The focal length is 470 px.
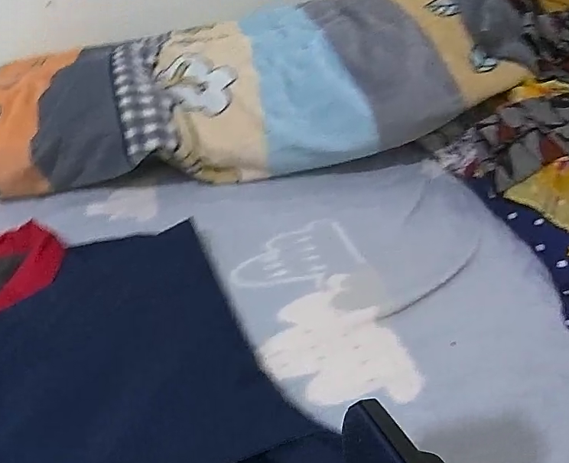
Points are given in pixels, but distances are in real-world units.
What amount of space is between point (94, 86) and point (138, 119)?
0.252 feet

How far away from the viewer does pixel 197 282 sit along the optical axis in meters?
0.386

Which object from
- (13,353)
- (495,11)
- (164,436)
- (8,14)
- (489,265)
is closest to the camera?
(164,436)

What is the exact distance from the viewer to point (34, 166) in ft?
1.658

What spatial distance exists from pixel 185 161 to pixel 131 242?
5.55 inches

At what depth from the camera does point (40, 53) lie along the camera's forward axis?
937 mm

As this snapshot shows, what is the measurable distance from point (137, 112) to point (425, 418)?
0.417 meters

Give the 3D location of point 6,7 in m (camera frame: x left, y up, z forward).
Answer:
(0.589, 0.532, 0.847)

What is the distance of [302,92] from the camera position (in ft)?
1.842

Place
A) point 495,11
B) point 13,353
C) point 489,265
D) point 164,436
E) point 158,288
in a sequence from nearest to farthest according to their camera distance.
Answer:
point 164,436 → point 13,353 → point 158,288 → point 489,265 → point 495,11

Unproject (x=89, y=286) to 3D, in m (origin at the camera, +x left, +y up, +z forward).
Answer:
(0.169, -0.048, 0.382)

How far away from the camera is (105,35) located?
97.6 centimetres

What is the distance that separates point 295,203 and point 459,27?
309 mm

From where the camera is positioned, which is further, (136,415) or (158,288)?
(158,288)

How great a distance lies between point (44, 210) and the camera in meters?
0.513

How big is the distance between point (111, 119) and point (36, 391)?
1.045 feet

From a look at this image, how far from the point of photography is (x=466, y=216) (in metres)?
0.507

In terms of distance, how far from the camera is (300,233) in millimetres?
468

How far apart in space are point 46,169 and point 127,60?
0.169 m

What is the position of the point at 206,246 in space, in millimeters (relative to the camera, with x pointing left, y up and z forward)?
(76, -14, 453)

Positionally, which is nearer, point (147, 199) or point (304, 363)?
point (304, 363)

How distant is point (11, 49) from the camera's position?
90.2 centimetres
